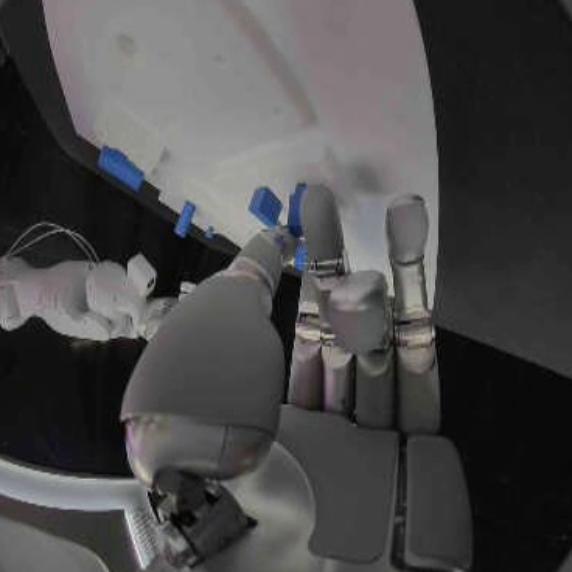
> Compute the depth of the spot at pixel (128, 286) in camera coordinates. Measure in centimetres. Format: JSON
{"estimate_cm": 30.8}
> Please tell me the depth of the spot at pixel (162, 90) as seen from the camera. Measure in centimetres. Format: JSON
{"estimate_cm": 9.2}
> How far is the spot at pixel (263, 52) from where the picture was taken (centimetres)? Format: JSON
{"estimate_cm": 6.4}
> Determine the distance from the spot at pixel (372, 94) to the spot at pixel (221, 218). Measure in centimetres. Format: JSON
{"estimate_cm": 25.5}
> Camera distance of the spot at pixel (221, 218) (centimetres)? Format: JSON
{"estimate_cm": 28.8}
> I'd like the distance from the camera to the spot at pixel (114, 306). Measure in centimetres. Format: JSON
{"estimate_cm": 28.4}
